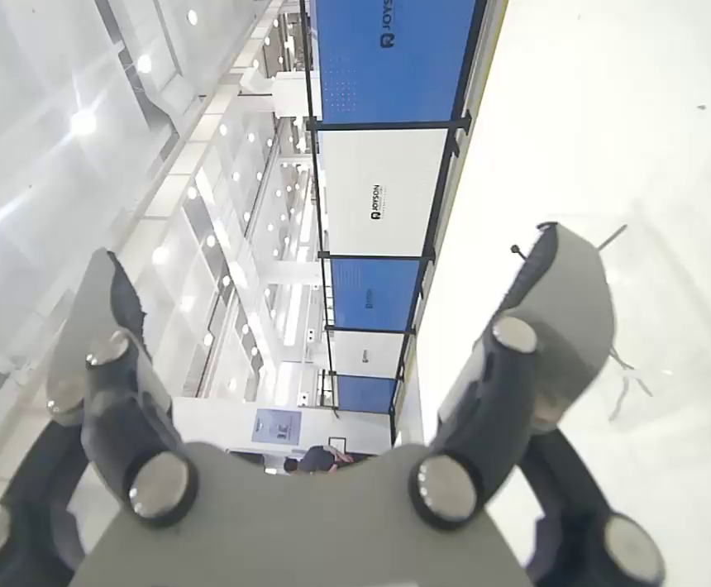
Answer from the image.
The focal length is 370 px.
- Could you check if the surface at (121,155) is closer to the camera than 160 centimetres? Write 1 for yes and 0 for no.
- 0
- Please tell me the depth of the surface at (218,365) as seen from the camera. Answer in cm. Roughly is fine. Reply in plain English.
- The z-distance from the camera to the surface at (218,365) is 539 centimetres.
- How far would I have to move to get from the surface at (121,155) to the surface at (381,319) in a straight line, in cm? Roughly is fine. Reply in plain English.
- The real-world distance between the surface at (121,155) and the surface at (381,319) is approximately 317 centimetres.
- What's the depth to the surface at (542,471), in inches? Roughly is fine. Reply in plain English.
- In this image, the depth of the surface at (542,471) is roughly 4 inches.
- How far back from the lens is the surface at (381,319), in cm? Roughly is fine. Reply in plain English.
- In camera coordinates, the surface at (381,319) has a depth of 384 centimetres.
